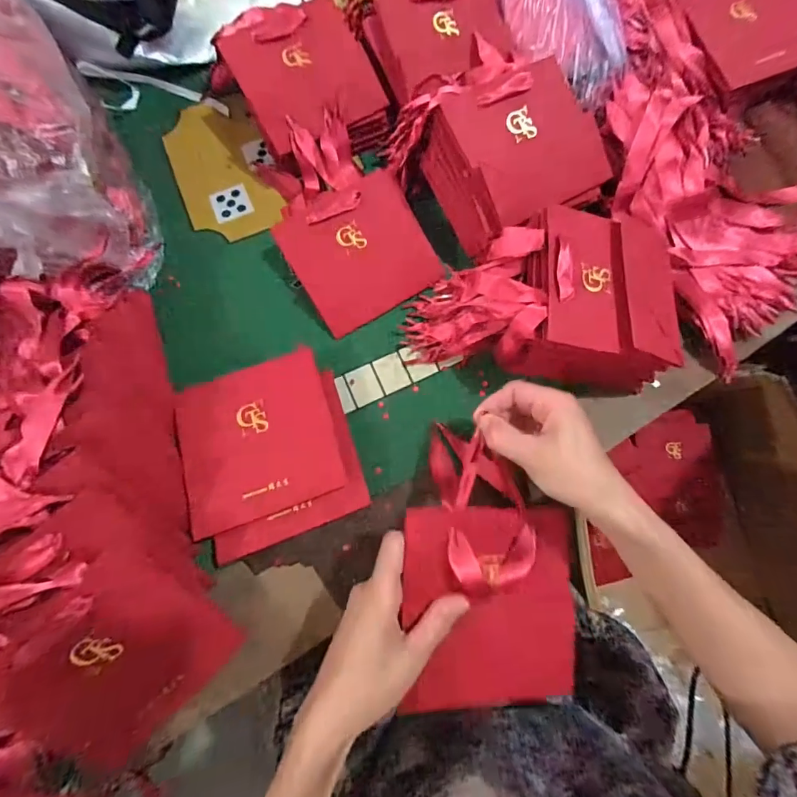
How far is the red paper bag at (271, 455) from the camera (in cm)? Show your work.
Edges: (183, 469), (331, 416)
Actual span ≈ 14.9 cm
Apparent span = √((331 − 183)² + (469 − 416)²) = 157 px
Focal length ≈ 440 px
Depth = focal length × actual span / apparent span = 440 × 14.9 / 157 = 41.8 cm
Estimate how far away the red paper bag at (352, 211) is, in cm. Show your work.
Edges: (289, 121), (395, 307)
Actual span ≈ 24.0 cm
Apparent span = √((395 − 289)² + (307 − 121)²) = 214 px
Depth = focal length × actual span / apparent span = 440 × 24.0 / 214 = 49.3 cm
